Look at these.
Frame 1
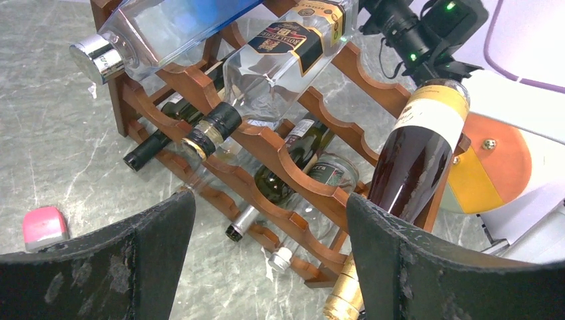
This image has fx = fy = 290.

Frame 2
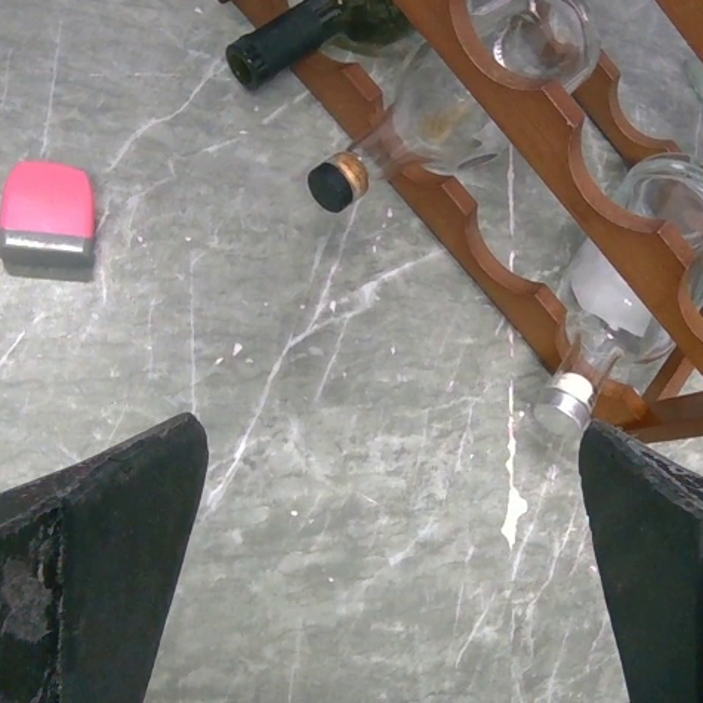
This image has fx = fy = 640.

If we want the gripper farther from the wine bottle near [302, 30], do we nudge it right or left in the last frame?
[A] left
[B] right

[B]

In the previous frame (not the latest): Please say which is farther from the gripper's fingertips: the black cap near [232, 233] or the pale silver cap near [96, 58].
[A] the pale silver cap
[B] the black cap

[B]

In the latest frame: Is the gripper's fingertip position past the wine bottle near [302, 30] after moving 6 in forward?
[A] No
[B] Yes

[A]

